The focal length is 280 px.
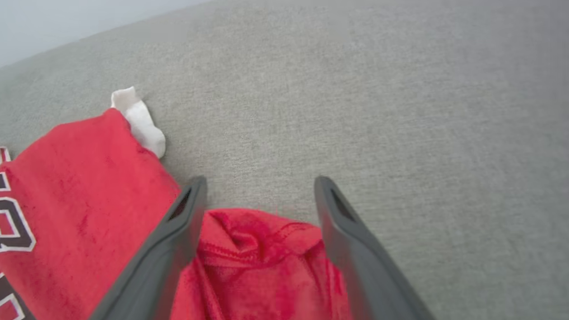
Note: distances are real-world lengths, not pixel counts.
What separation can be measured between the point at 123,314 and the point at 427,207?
0.17 meters

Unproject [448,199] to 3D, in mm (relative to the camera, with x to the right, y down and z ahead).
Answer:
(97, 23, 169)

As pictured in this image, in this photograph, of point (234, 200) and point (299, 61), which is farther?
point (299, 61)

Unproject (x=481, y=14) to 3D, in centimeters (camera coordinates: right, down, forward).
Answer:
(17.6, -13.0, 25.8)

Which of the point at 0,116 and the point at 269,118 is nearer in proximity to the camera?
the point at 269,118

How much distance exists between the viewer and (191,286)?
134 millimetres

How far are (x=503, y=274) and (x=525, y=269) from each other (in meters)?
0.01

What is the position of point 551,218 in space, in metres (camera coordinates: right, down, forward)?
(0.145, 0.032, 0.155)

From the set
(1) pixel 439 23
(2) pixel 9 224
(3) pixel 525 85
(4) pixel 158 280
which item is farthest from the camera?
(1) pixel 439 23

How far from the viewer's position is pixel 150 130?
22.3 centimetres

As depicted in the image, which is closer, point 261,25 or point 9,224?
point 9,224

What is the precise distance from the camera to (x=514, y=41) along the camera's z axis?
0.23m

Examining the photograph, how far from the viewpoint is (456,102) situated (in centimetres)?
20.4

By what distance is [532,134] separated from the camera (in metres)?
0.18

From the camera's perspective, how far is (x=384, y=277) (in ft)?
0.23

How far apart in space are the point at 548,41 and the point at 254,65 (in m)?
0.24

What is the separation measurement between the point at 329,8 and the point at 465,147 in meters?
0.20

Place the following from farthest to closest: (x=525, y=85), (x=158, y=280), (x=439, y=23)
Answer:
(x=439, y=23)
(x=525, y=85)
(x=158, y=280)

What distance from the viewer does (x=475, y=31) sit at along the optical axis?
0.24m

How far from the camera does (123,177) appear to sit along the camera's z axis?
167 mm

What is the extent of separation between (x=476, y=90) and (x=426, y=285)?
14.5cm

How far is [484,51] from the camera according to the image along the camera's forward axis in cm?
22.9

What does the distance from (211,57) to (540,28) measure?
0.29m
